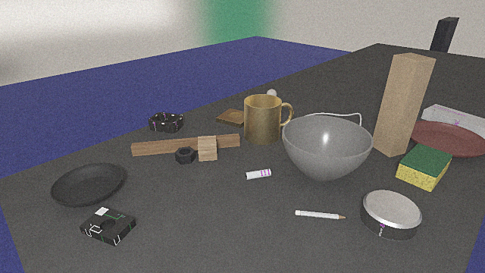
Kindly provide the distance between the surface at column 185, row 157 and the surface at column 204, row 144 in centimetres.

5.0 centimeters.

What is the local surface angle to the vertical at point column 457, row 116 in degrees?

88°.

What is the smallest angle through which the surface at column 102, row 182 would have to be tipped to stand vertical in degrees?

90°.

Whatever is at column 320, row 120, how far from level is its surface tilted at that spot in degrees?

79°.

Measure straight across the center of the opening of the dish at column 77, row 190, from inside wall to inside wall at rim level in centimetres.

11.8 centimeters.

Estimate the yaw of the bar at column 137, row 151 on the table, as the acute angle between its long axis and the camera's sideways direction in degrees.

10°.

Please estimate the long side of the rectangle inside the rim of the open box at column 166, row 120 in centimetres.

6.6 centimeters.

